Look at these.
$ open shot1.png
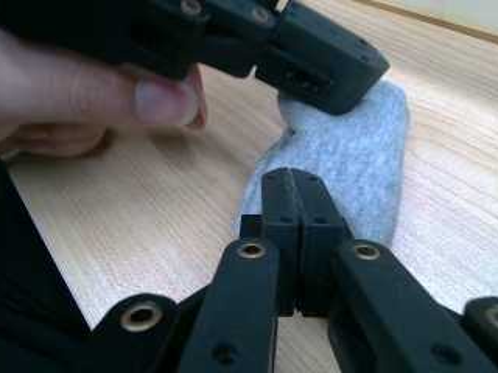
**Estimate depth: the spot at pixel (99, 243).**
~140 mm.

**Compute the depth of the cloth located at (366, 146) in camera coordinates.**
~102 mm.

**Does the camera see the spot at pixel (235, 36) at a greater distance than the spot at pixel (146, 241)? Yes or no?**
No.

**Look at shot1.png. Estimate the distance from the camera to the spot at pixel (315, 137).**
~106 mm.

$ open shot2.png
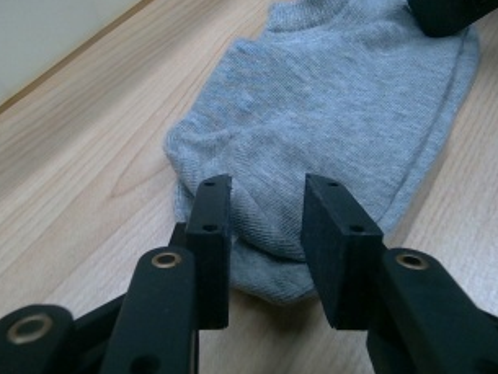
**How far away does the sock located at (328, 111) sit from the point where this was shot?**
~130 mm.

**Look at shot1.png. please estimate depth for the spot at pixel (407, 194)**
~125 mm.

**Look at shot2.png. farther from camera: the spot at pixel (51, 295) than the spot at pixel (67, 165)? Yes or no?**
No.

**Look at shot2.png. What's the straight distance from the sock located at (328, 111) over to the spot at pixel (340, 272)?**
~74 mm.

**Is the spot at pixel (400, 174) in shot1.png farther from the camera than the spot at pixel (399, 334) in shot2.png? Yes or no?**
Yes.

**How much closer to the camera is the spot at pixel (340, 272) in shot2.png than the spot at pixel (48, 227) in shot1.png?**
78 mm.

